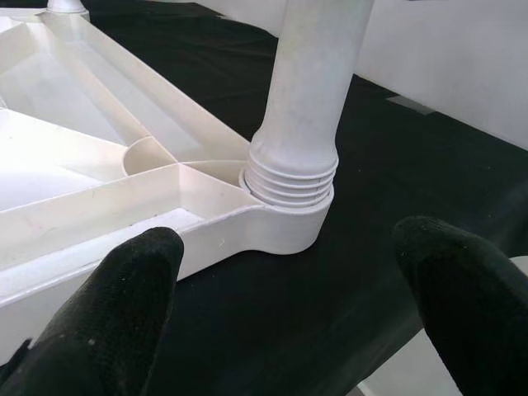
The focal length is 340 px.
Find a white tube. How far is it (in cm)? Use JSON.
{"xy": [292, 164], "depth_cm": 18.6}
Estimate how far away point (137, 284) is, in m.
0.071
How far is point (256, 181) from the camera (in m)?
0.194
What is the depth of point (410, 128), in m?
0.418
